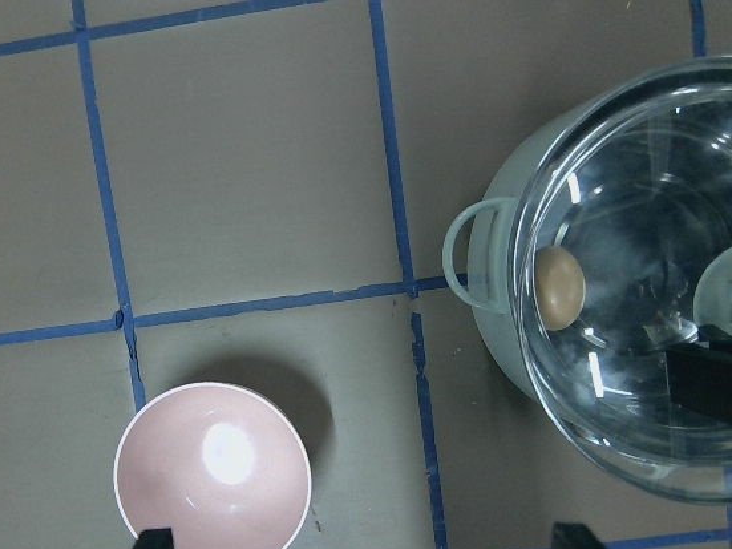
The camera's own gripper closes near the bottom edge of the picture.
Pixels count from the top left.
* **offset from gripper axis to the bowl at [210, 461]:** 10.0 centimeters to the left, 10.2 centimeters down
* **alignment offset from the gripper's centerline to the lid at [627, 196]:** 21.9 centimeters to the right, 11.6 centimeters up
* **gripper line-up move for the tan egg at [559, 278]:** 15.6 centimeters to the right, 5.7 centimeters up
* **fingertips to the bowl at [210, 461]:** 37.9 centimeters
